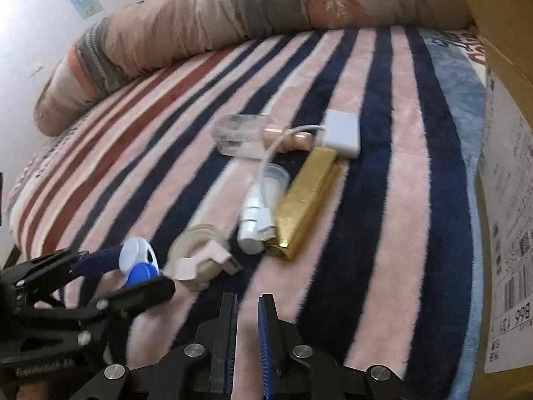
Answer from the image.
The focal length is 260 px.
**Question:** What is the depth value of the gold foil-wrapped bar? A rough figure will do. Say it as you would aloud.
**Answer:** Fifteen centimetres

